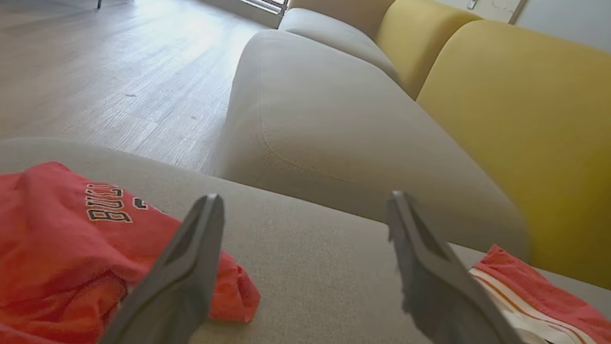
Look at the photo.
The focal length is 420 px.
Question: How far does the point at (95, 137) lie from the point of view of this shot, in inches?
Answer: 41.9 inches.

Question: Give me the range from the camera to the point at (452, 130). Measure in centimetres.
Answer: 122.3 centimetres.

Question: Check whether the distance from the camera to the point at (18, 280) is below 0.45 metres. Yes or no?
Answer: Yes.

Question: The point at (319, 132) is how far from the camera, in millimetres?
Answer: 724 millimetres.

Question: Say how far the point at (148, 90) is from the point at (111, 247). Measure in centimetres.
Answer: 127.4 centimetres.

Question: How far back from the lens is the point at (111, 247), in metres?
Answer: 0.254 metres.

